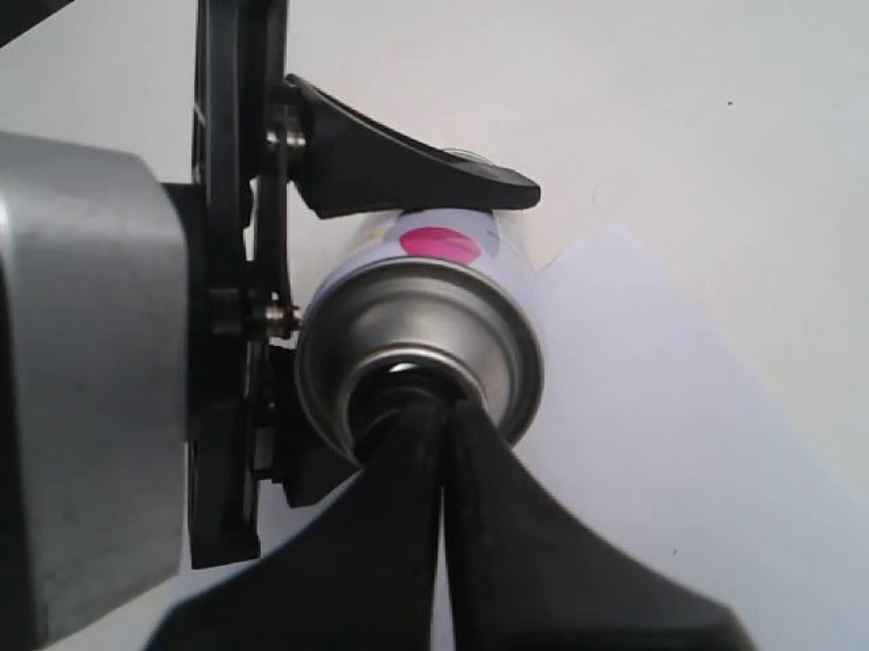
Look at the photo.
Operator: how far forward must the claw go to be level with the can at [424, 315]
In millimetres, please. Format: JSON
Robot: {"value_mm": 29}
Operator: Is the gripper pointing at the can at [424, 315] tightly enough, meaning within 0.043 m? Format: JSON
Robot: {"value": true}
